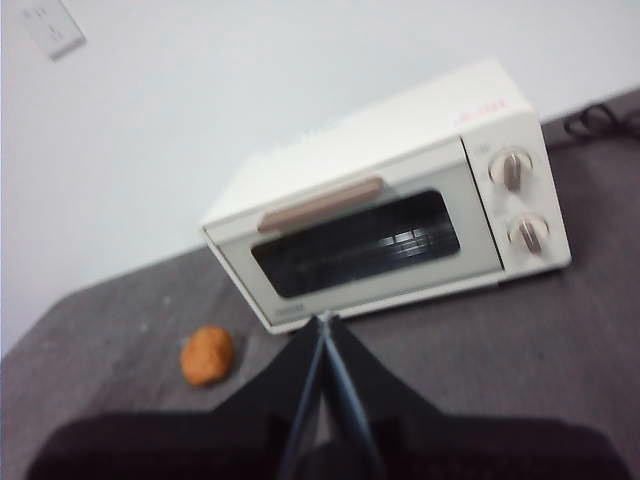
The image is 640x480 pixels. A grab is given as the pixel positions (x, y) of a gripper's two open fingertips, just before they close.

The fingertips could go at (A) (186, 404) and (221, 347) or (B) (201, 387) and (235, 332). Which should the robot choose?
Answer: B

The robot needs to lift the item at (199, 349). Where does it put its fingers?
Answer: [[184, 385], [232, 333]]

